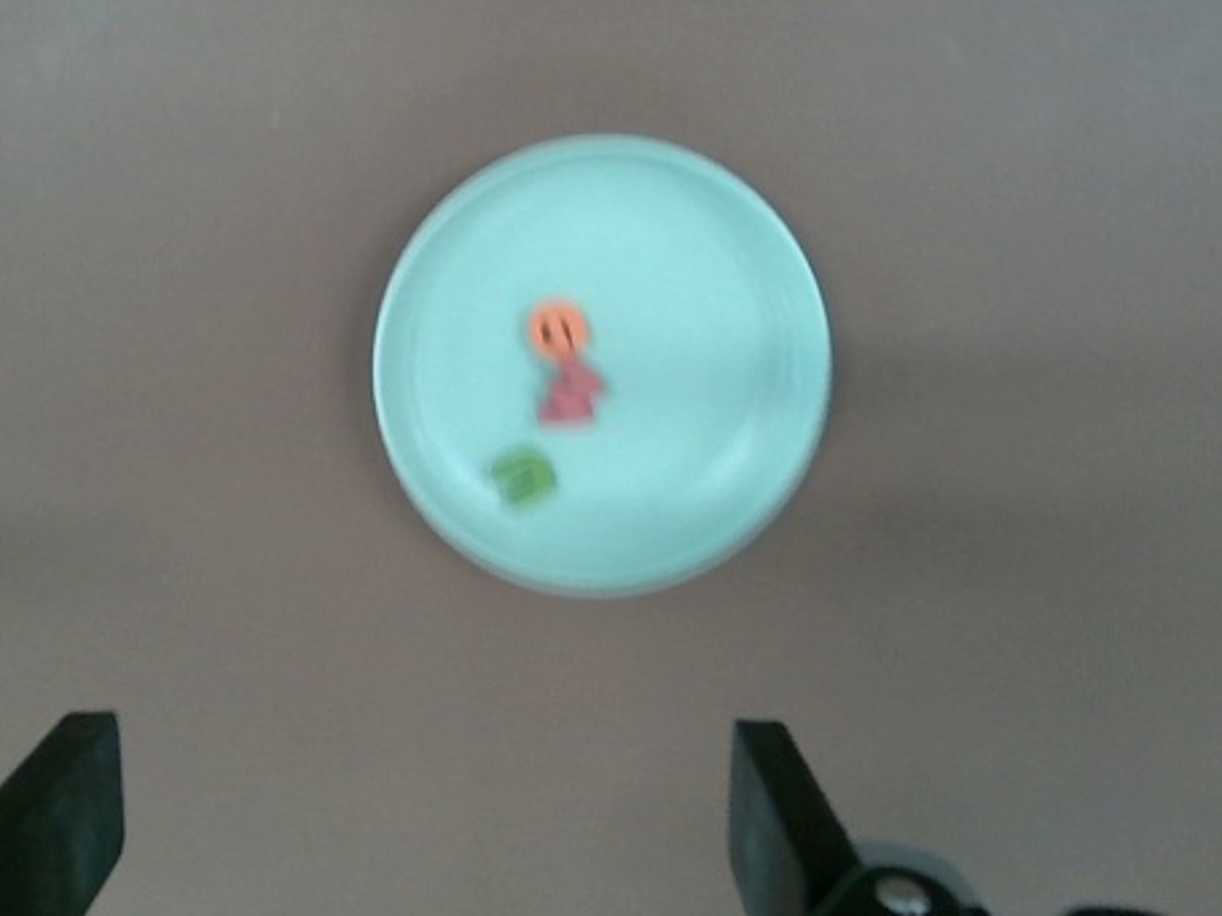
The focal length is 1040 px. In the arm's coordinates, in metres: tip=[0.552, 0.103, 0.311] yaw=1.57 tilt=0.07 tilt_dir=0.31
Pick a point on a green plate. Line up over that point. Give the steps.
Green plate: pixel (713, 253)
Going straight down, the gripper lands at: (459, 375)
Error right in the picture ≈ 0.112 m
Error up in the picture ≈ 0.054 m
Picture right, in the arm's axes = (cos(yaw), sin(yaw)) = (cos(1.57), sin(1.57)) = (0.001, 1.000)
Picture up, in the arm's axes = (-sin(yaw), cos(yaw)) = (-1.000, 0.001)
Move = error right × picture right + error up × picture up = 0.112 × (0.001, 1.000) + 0.054 × (-1.000, 0.001) = (-0.054, 0.112) m
New position = tip + move = (0.552, 0.103) + (-0.054, 0.112) = (0.498, 0.215) m
Length of the move = √((-0.054)² + 0.112²) = 0.124 m
Already lined up (within 0.02 m)? 0.124 ≥ 0.02, so no
